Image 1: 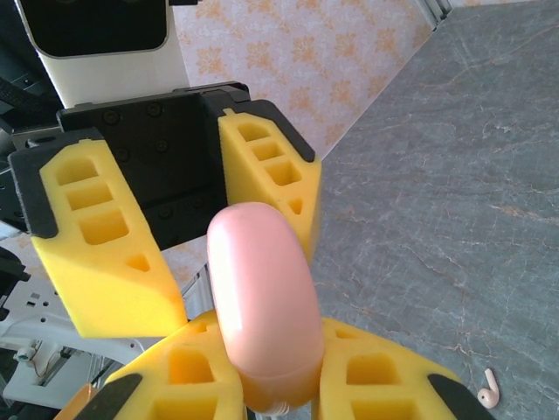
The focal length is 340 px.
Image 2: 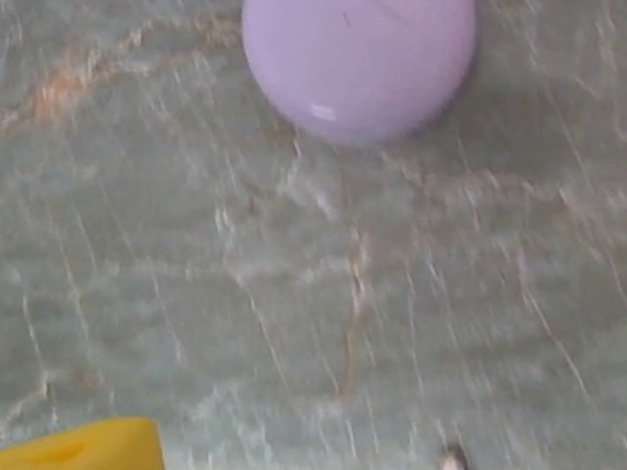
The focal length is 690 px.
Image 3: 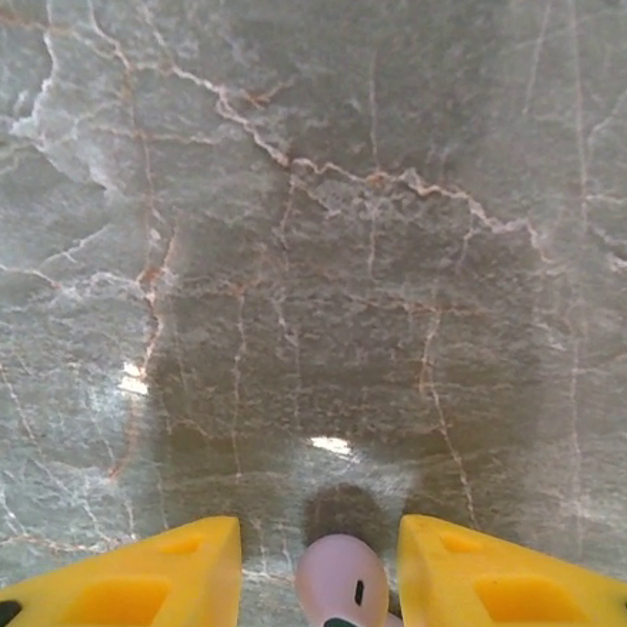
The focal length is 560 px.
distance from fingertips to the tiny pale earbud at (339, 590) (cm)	1.0
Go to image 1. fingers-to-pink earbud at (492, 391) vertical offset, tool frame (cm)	21.0 down
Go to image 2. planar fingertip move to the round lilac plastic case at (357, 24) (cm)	1.1 to the left, 4.2 up
